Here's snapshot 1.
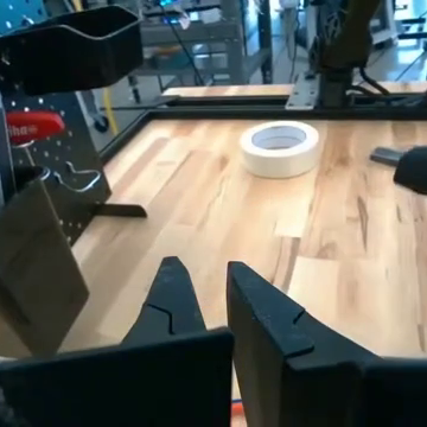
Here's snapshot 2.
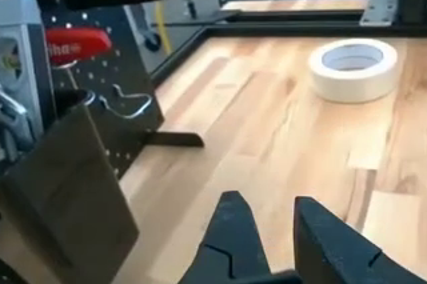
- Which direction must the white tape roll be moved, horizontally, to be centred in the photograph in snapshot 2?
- Left.
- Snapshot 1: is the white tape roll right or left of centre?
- Right.
